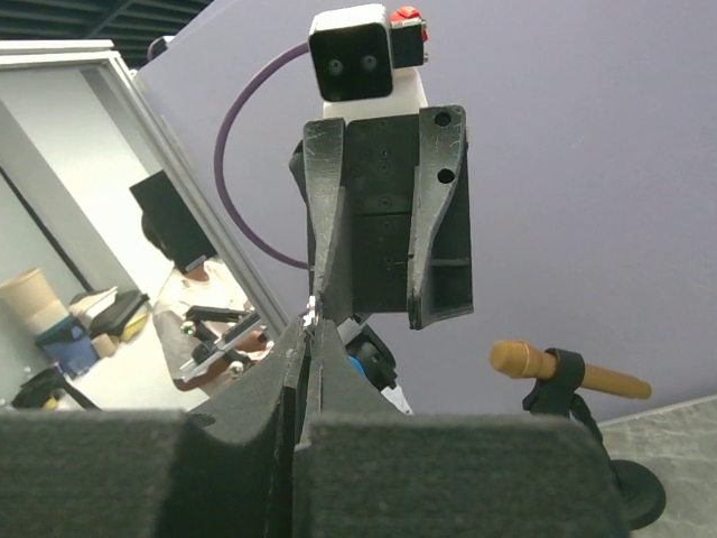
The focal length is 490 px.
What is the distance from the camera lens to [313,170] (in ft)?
0.787

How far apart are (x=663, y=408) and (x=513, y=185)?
17.43 inches

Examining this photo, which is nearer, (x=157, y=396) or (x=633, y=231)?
(x=633, y=231)

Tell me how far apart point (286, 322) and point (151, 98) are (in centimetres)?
45.4

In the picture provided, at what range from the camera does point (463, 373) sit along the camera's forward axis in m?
0.903

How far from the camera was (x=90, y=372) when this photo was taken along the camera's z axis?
2640 millimetres

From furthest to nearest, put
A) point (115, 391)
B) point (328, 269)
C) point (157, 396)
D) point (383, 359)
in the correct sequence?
point (157, 396) → point (115, 391) → point (383, 359) → point (328, 269)

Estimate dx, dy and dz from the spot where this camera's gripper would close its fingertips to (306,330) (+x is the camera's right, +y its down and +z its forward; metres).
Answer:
(0.000, -0.002, -0.020)

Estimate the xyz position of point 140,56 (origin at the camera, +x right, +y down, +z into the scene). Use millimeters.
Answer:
(-1777, -1730, 3836)

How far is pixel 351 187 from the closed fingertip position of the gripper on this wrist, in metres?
0.113

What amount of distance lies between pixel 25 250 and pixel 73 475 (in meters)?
3.405

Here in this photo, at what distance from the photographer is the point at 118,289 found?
311.8 cm

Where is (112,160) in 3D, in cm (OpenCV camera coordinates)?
(-174.9, -76.9, 334.6)

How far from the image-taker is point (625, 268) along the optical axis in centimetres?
76.7

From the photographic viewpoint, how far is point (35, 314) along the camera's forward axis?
2555 mm

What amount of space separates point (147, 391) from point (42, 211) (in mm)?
1337

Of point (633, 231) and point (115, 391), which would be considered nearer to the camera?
point (633, 231)

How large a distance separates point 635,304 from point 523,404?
0.892 feet

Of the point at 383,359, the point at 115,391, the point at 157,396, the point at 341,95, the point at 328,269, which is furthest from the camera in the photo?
the point at 157,396

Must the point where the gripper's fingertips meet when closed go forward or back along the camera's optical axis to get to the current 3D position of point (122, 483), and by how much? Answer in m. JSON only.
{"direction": "back", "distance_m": 0.119}

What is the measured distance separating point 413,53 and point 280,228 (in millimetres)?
608

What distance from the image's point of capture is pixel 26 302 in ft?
8.316

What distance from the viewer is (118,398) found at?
2.713 metres

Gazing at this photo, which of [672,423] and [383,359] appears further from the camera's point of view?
[672,423]

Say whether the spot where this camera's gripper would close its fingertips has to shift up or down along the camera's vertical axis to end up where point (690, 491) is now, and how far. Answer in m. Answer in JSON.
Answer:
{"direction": "down", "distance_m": 0.281}

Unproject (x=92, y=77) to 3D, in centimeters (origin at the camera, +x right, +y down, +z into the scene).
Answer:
(-199.1, -142.9, 349.8)

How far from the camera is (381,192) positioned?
0.244m
